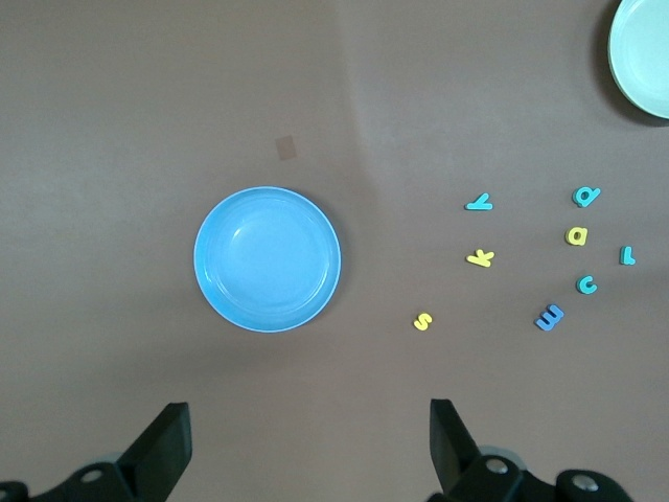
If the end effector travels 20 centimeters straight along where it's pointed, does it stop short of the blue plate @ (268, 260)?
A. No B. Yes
B
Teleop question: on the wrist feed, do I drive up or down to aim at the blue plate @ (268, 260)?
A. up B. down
A
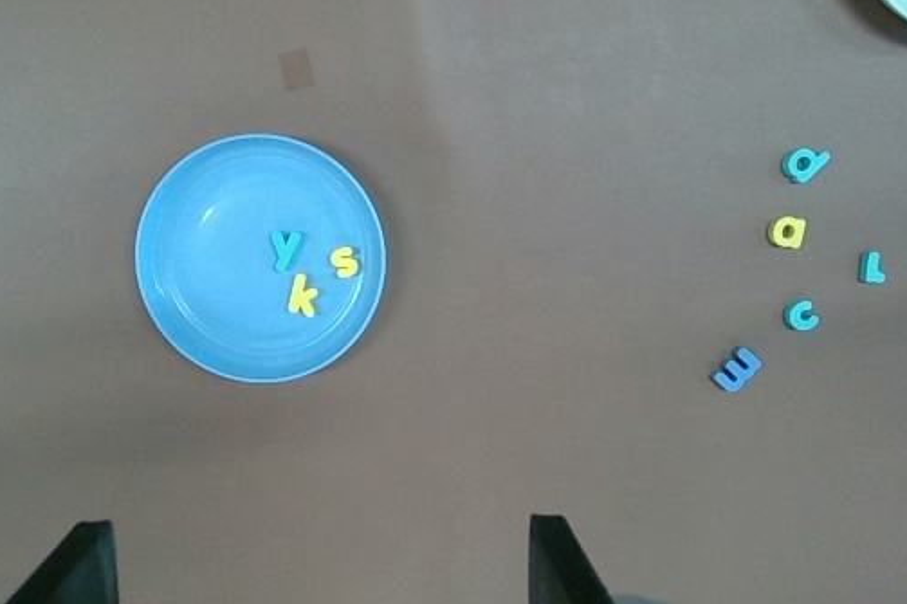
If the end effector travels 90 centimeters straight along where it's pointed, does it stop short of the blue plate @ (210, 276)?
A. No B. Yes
A
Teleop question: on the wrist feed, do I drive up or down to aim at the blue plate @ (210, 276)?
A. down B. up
B
